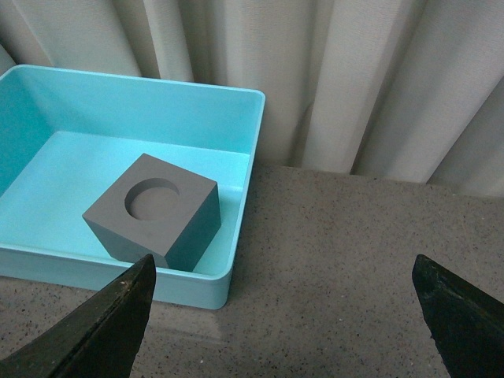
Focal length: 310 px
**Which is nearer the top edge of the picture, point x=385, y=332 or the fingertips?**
the fingertips

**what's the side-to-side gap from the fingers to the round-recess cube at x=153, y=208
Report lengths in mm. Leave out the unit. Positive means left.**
102

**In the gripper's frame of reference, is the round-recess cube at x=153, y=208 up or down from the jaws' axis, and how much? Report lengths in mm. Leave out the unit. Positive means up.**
-91

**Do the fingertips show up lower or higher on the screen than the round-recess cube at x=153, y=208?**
lower

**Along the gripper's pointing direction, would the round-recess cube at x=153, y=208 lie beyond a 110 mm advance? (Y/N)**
Y

